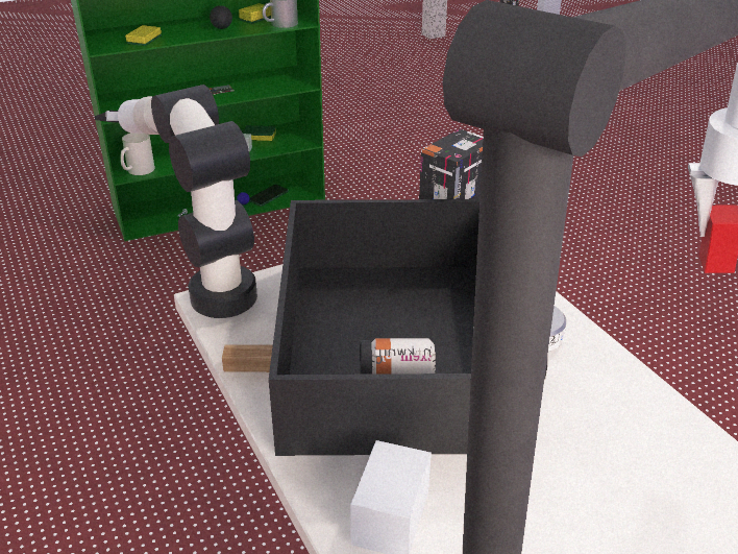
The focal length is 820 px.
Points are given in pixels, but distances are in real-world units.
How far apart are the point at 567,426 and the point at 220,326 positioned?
499mm

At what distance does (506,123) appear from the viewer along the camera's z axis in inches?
13.22

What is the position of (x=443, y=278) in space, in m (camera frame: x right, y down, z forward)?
(0.115, 0.002, 1.262)

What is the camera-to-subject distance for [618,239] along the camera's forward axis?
2.63m

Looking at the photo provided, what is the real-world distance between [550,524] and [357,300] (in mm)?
456

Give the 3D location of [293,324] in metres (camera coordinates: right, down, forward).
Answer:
(-0.107, 0.068, 1.148)

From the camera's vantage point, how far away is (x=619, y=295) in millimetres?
2378

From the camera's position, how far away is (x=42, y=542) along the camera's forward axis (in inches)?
65.58

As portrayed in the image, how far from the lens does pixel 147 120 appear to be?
1323mm

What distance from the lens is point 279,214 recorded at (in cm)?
275.3

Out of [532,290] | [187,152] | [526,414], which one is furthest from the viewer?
[187,152]

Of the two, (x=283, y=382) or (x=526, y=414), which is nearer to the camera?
(x=526, y=414)

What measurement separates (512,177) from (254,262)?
7.214 ft

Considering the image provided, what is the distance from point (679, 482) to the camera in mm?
933

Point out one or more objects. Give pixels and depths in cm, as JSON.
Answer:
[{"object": "box", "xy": [390, 499], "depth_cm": 82.7}, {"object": "block", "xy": [721, 240], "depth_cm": 88.2}, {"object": "jar", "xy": [397, 356], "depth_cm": 101.5}]

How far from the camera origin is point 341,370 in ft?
3.56

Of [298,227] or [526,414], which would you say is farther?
[298,227]

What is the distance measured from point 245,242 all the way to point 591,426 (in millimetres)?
523
